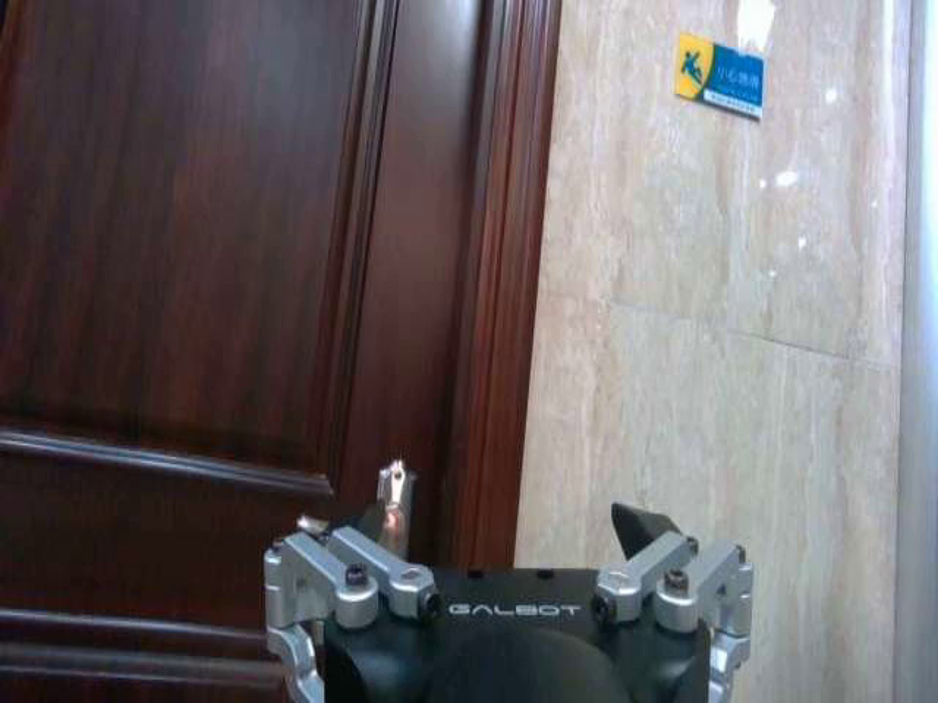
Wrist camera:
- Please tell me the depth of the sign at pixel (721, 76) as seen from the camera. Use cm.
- About 57.6 cm
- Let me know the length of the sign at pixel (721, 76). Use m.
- About 0.113 m
